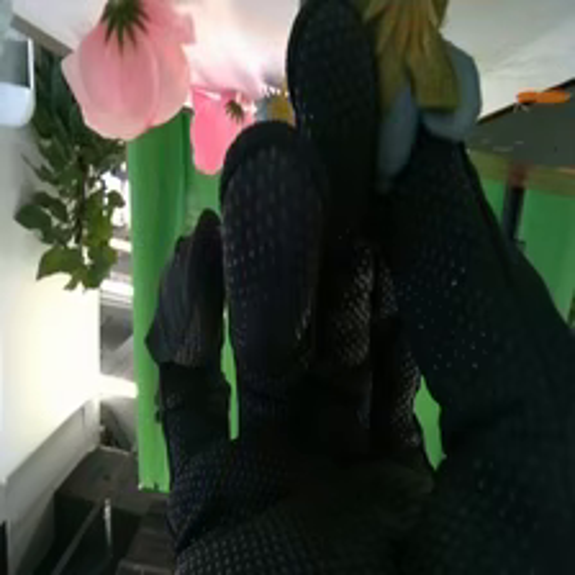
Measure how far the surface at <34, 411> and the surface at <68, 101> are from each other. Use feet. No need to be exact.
about 5 feet

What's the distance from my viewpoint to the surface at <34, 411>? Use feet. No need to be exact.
about 8 feet

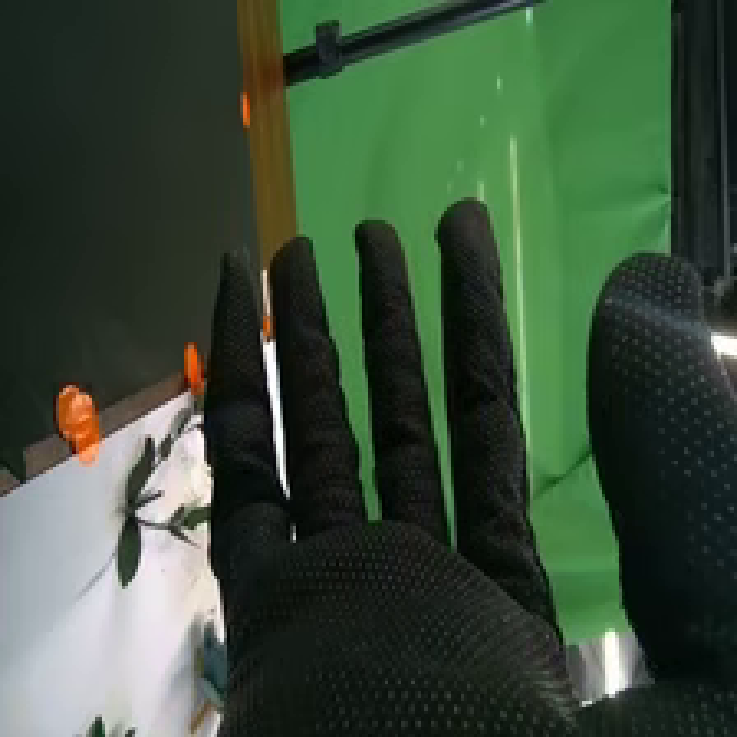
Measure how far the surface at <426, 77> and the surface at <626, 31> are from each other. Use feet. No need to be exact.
about 2 feet

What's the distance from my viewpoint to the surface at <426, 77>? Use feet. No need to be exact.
about 4 feet

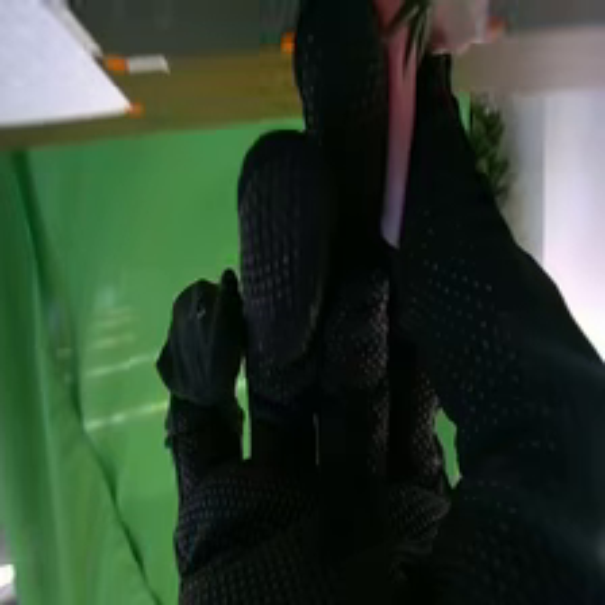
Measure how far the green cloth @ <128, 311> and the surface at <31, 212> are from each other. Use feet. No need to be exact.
about 1 foot

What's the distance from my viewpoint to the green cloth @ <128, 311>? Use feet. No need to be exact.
about 4 feet

